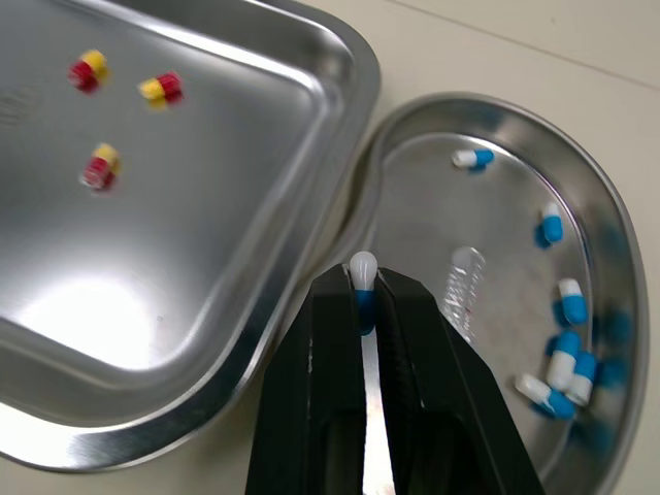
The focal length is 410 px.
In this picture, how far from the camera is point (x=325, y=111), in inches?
Close to 7.7 in.
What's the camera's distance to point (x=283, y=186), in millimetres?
174 mm or so.
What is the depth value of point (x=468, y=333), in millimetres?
It's about 152 mm away.
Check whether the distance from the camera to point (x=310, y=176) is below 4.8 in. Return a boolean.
false
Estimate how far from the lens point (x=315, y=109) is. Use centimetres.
It's roughly 19.7 cm from the lens.
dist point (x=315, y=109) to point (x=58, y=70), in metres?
About 0.124 m.
